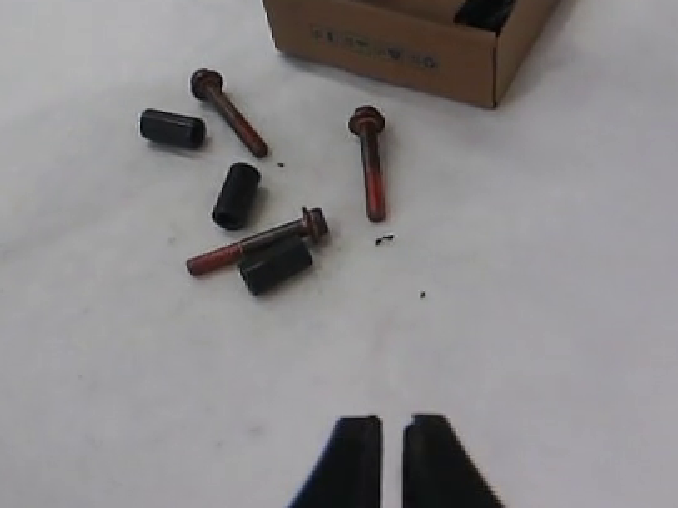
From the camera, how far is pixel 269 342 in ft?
1.260

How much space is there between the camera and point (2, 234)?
1.486 feet

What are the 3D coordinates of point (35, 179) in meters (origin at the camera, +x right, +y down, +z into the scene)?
(-0.170, -0.042, 0.475)

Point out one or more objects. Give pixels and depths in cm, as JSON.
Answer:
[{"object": "loose bolts", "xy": [370, 164], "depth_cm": 43.0}, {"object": "box", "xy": [385, 54], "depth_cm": 46.4}]

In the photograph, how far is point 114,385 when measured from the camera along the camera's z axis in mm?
384

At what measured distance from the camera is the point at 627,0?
49.2 centimetres

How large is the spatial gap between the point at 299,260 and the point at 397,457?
0.360ft

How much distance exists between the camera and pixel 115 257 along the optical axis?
1.414 ft

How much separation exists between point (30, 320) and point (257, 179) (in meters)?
0.132

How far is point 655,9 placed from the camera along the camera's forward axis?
48.3 cm

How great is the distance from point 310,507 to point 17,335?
1.163 ft

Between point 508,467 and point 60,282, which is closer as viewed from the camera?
point 508,467

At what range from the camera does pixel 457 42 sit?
0.431 metres

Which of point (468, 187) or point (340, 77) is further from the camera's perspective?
point (340, 77)

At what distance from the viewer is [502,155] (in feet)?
1.418

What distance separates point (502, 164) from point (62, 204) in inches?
9.47

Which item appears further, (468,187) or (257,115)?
(257,115)

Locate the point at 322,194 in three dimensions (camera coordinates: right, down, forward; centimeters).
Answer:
(-0.9, -3.2, 43.6)
